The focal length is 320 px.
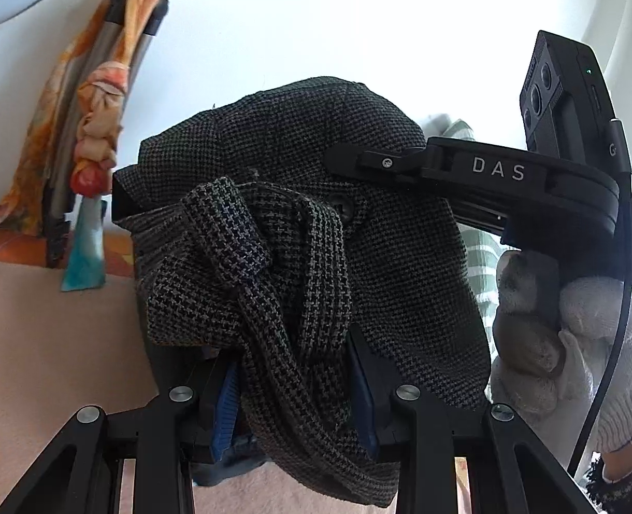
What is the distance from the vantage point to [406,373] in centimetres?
11.0

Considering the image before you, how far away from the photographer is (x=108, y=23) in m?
0.172

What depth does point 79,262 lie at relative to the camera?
0.274m

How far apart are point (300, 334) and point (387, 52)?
0.476 metres

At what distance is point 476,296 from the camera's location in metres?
0.505

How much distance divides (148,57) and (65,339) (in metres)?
0.303

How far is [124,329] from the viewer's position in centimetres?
28.1

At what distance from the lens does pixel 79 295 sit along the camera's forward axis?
271mm

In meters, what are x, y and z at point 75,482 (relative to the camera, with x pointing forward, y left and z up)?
(0.039, 0.048, -0.047)

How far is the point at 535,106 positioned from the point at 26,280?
45.0 centimetres

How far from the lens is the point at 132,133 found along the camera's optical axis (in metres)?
0.311

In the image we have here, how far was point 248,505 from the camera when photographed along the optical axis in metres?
0.209

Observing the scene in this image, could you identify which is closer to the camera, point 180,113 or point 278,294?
point 278,294

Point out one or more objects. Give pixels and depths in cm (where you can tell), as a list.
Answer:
- pants [301, 237]: 10.1 cm
- pink table [0, 331]

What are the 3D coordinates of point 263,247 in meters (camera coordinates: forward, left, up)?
(0.096, 0.016, 0.003)

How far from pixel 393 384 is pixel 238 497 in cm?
22.9

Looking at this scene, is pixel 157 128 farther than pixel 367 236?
Yes

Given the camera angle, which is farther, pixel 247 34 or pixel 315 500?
pixel 247 34
